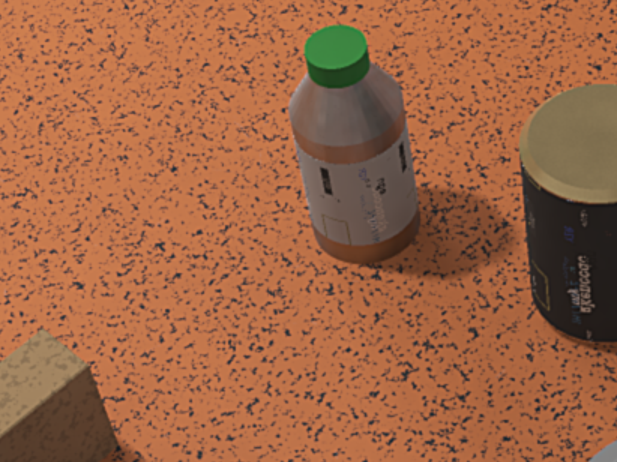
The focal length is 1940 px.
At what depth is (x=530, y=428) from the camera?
35.55 inches

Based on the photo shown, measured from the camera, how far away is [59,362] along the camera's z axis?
0.885m

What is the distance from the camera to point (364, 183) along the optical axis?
0.939m

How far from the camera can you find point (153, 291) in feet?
3.252

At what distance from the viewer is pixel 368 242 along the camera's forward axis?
97.0cm

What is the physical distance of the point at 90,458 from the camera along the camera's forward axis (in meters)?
0.918

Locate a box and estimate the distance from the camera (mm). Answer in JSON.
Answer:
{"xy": [32, 419], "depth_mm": 872}
